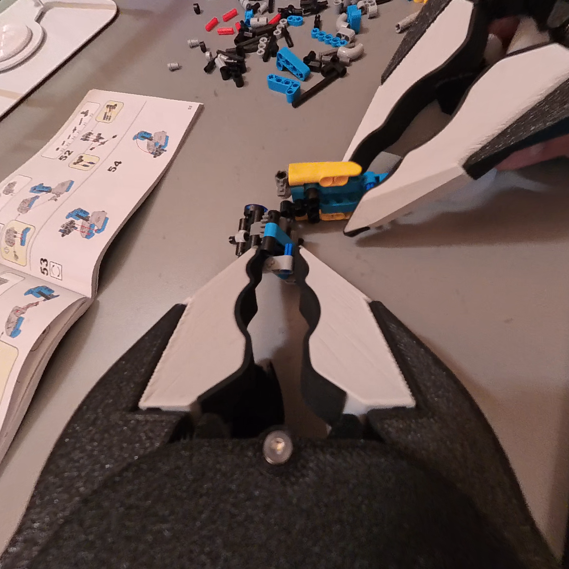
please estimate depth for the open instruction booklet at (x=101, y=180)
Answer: roughly 206 mm
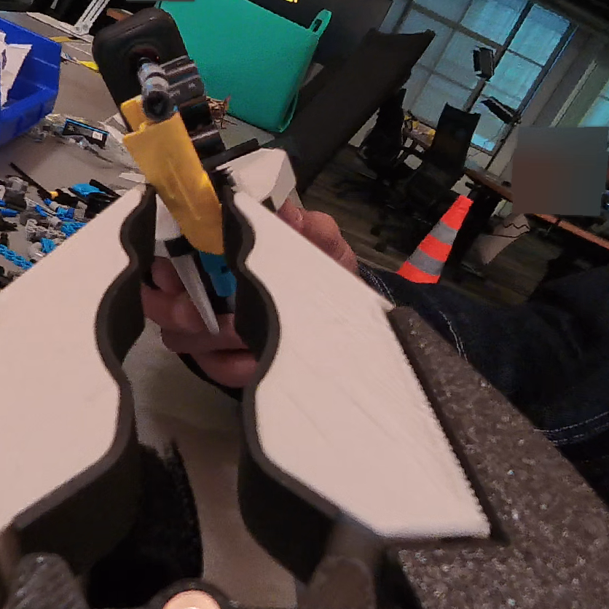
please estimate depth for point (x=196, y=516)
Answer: roughly 249 mm
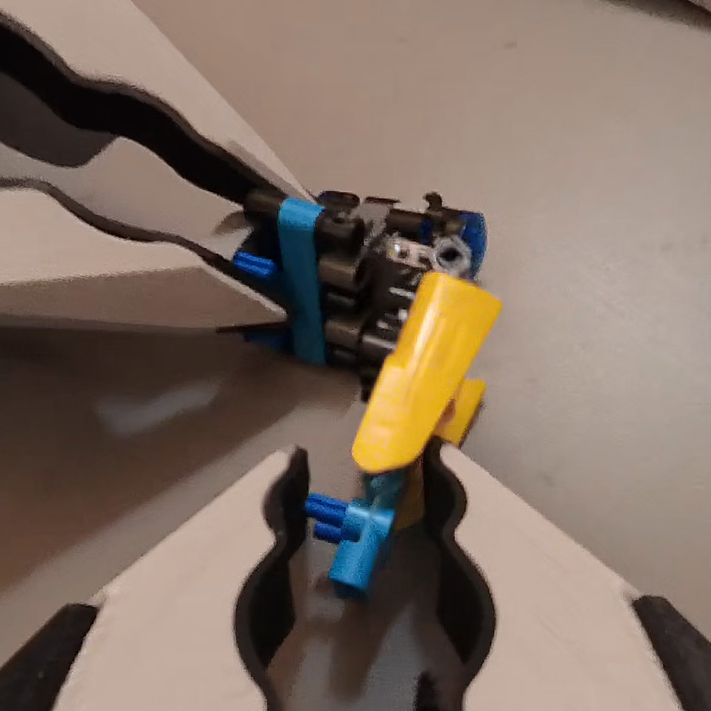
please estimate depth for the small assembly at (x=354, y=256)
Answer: roughly 155 mm
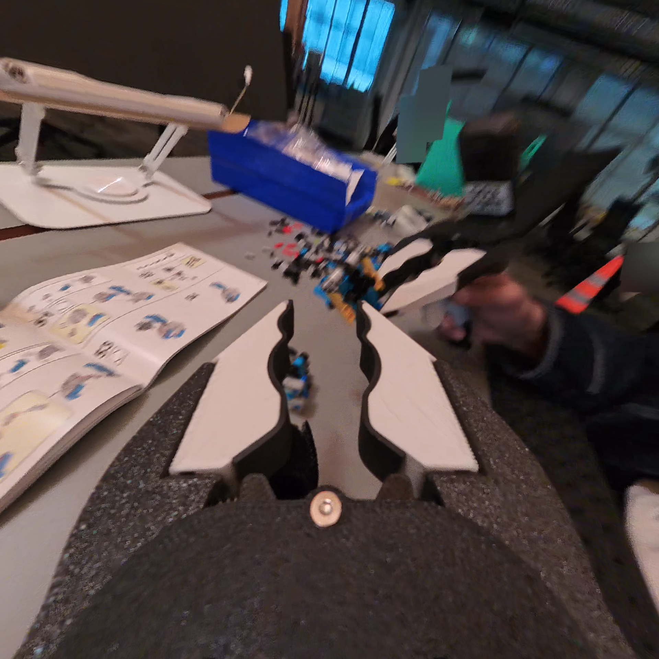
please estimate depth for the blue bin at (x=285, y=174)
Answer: roughly 479 mm
